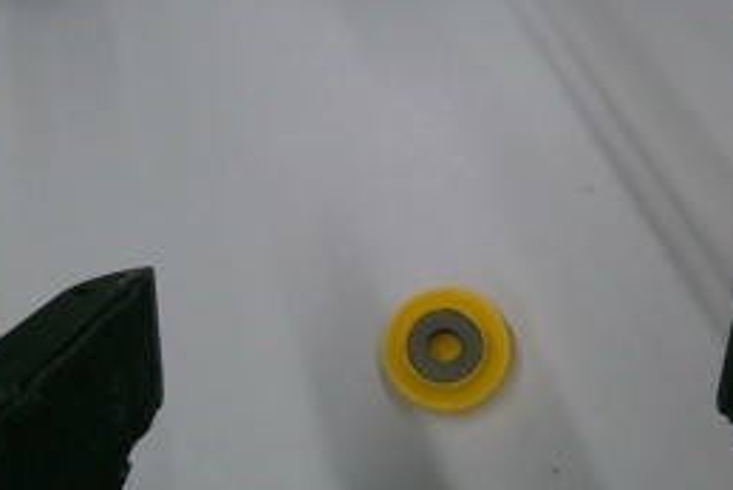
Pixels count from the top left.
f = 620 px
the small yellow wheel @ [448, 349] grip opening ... 3.0 cm.
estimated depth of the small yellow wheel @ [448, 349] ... 15.0 cm.
